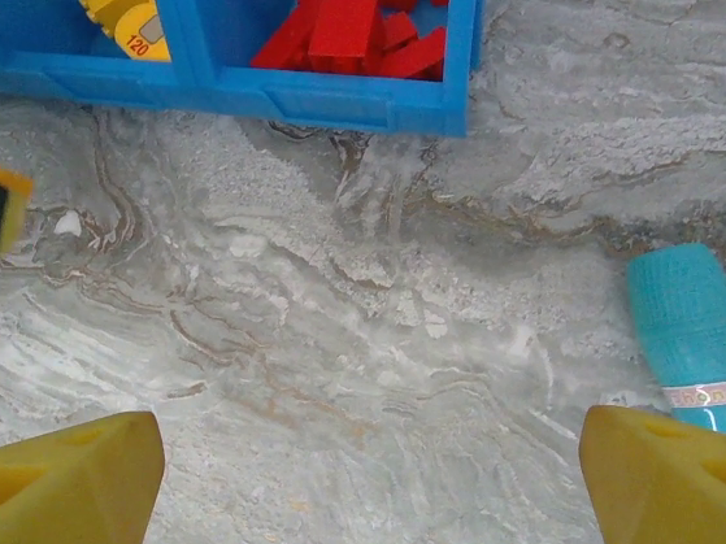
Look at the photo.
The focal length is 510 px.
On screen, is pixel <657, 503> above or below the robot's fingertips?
below
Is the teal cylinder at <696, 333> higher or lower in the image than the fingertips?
higher
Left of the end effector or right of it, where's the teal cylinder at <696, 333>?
right
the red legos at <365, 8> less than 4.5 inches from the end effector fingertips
no
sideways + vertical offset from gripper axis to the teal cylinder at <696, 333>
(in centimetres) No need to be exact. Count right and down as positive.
(14, 6)
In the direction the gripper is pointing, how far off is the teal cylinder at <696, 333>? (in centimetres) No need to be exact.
11
